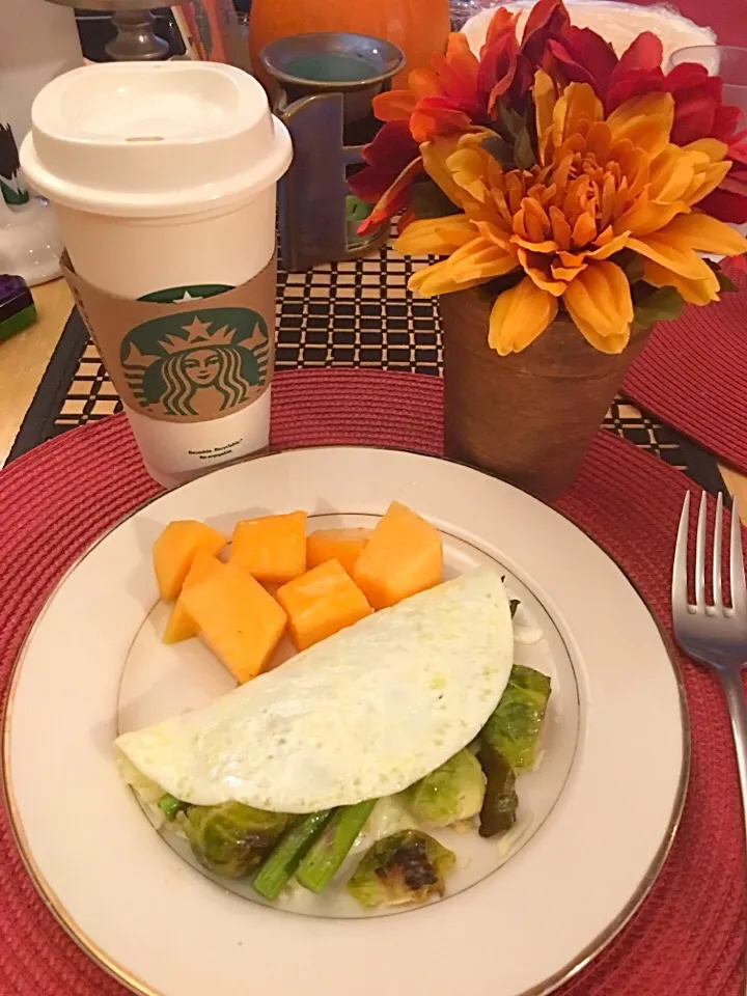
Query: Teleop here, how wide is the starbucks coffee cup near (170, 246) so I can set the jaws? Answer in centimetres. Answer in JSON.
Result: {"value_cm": 7.7}
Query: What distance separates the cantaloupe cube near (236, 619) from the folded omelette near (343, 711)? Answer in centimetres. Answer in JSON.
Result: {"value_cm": 5.6}
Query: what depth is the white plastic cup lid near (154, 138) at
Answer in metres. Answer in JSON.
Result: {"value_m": 0.411}
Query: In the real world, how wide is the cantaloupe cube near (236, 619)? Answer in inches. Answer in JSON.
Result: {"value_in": 1.2}
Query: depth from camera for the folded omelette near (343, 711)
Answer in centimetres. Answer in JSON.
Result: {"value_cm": 42.4}
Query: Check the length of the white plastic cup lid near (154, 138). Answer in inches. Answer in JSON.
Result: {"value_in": 3.6}
